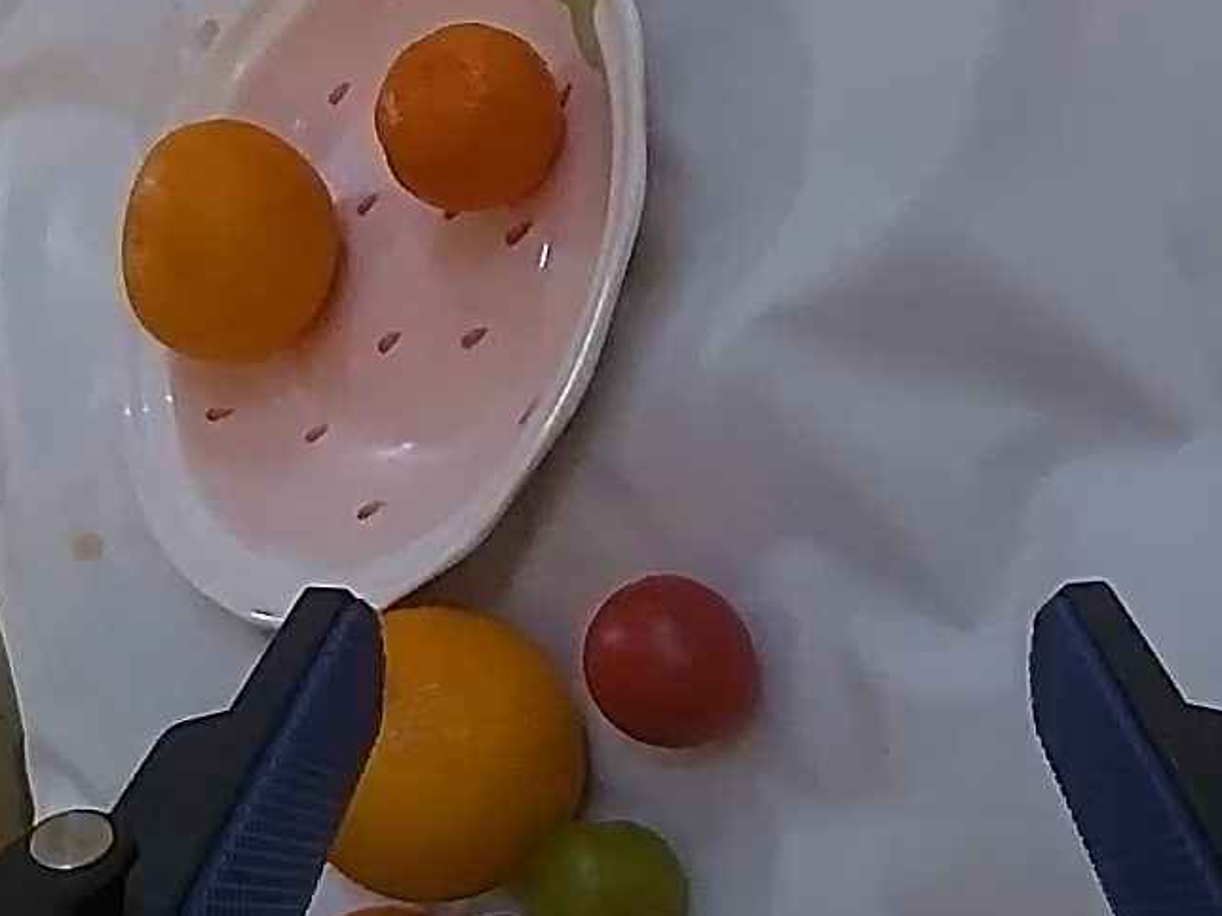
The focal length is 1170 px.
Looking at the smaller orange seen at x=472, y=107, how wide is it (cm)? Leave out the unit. 4.4
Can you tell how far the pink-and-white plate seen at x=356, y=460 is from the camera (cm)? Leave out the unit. 28.7
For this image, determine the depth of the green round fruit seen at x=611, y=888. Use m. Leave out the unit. 0.193
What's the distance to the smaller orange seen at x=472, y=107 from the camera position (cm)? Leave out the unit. 25.2
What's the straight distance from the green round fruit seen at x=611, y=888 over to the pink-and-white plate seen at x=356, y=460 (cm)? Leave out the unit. 13.5
